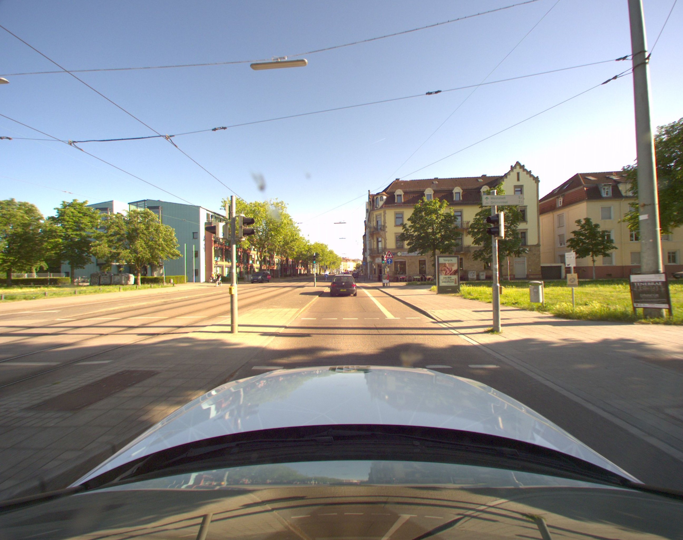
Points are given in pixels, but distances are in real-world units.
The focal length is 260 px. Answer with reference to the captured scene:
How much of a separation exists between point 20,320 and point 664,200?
45.5 metres

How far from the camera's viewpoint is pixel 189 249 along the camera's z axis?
44619 mm

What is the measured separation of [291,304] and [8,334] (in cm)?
824

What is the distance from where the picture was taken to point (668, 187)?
78.6ft

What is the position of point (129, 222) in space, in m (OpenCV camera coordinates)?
(-25.24, -5.23, 29.72)

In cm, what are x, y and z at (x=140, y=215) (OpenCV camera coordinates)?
(-2434, -615, 3015)

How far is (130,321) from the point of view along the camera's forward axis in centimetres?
862

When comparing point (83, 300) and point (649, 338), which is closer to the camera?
point (649, 338)

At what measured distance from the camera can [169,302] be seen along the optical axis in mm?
14395

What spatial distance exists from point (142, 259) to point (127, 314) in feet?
76.8

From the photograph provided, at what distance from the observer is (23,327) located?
7.82 meters

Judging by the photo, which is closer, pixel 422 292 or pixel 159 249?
pixel 422 292

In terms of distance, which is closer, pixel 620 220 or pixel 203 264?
pixel 620 220

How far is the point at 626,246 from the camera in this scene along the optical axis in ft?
120

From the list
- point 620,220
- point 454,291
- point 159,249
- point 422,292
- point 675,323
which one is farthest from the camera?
point 620,220

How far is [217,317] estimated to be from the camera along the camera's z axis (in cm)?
909

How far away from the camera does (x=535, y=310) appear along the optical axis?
8.70 meters

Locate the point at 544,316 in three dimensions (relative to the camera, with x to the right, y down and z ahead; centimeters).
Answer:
(597, 142, 769)

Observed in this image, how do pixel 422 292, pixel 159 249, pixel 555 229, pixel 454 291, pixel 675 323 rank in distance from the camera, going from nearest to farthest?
1. pixel 675 323
2. pixel 454 291
3. pixel 422 292
4. pixel 159 249
5. pixel 555 229

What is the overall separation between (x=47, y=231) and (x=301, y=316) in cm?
4556

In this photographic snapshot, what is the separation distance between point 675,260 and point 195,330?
58.4m

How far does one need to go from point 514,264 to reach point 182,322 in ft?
139

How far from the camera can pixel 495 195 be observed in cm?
623
